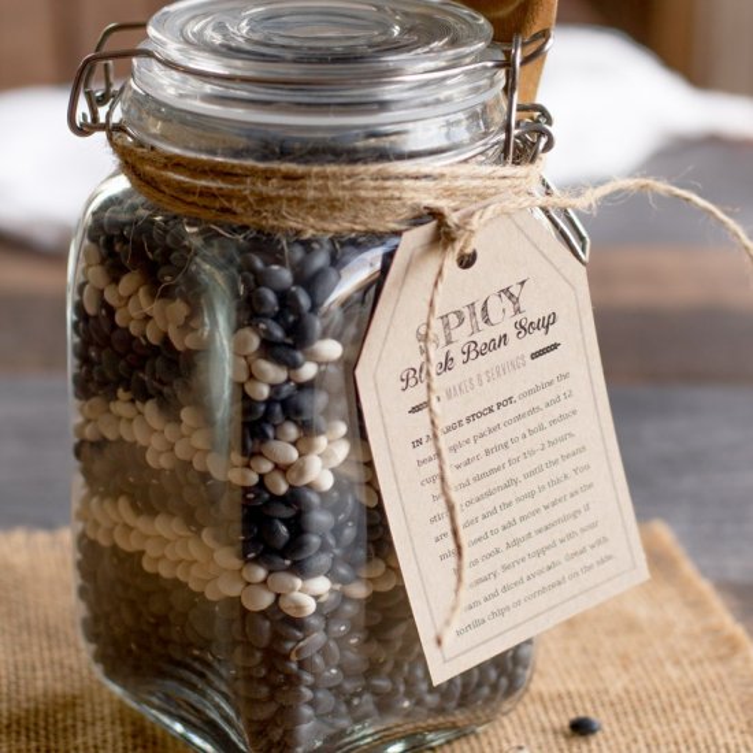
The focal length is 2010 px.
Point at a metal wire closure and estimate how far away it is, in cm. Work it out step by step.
Pixel: (516, 121)
Opposite edges: (77, 71), (549, 129)
Size in the image = √((549 - 77)² + (129 - 71)²) = 476 px
Real size ≈ 11.3 cm
Distance = focal length · real size / size in the image = 2010 · 11.3 / 476 = 47.7 cm
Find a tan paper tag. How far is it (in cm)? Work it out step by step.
Pixel: (496, 442)
Opposite edges: (479, 233), (516, 640)
Size in the image = √((516 - 479)² + (640 - 233)²) = 409 px
Real size ≈ 9.6 cm
Distance = focal length · real size / size in the image = 2010 · 9.6 / 409 = 47.2 cm
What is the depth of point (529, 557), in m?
0.483
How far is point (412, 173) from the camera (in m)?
0.441
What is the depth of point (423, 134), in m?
0.450
